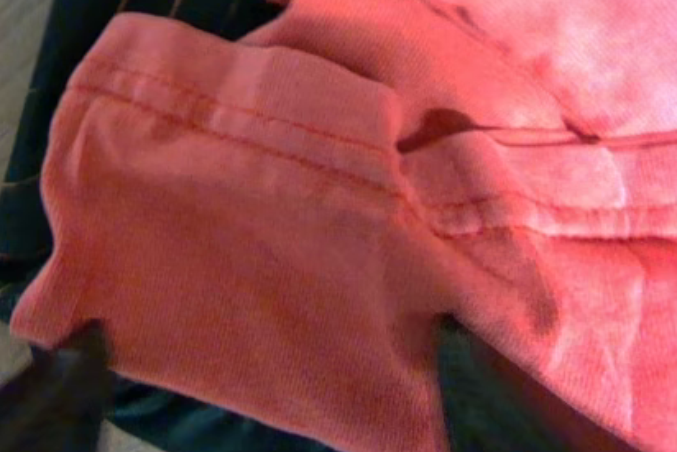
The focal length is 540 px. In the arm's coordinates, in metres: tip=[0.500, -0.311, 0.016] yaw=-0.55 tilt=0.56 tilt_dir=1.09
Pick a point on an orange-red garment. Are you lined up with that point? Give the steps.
Orange-red garment: at (487, 145)
Going straight down, the gripper lands at: (268, 354)
Error right in the image ≈ 0.041 m
Error up in the image ≈ 0.040 m
Image right, in the arm's axes = (cos(yaw), sin(yaw)) = (cos(-0.55), sin(-0.55)) = (0.853, -0.523)
Image up, in the arm's axes = (-sin(yaw), cos(yaw)) = (0.523, 0.853)
Move = error right * image right + error up * image up = 0.041 * (0.853, -0.523) + 0.040 * (0.523, 0.853) = (0.056, 0.013) m
Goal = tip + move = (0.500, -0.311) + (0.056, 0.013) = (0.556, -0.298) m
Length of the move = sqrt(0.056^2 + 0.013^2) = 0.057 m
Lined up (within 0.02 m)? 0.057 >= 0.02, so no
